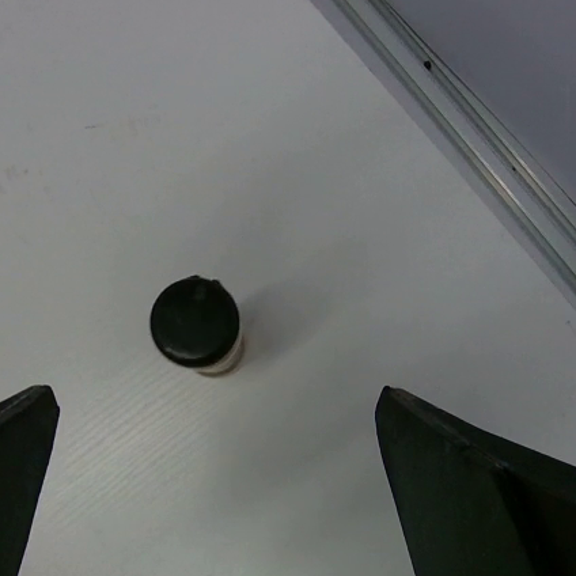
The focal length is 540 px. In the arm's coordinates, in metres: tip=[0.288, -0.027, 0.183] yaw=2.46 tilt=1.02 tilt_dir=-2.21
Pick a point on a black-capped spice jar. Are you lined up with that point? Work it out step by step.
Black-capped spice jar: at (197, 325)
Where the gripper would land if lowered vertically: (240, 404)
Offset right in the picture ≈ -0.015 m
Offset up in the picture ≈ 0.034 m
Picture right, in the arm's axes = (cos(yaw), sin(yaw)) = (cos(2.46), sin(2.46)) = (-0.777, 0.630)
Picture up, in the arm's axes = (-sin(yaw), cos(yaw)) = (-0.630, -0.777)
Move = offset right × picture right + offset up × picture up = -0.015 × (-0.777, 0.630) + 0.034 × (-0.630, -0.777) = (-0.010, -0.036) m
Goal = tip + move = (0.288, -0.027) + (-0.010, -0.036) = (0.278, -0.063) m
Length of the move = √((-0.010)² + (-0.036)²) = 0.037 m
Lined up (within 0.02 m)? 0.037 ≥ 0.02, so no
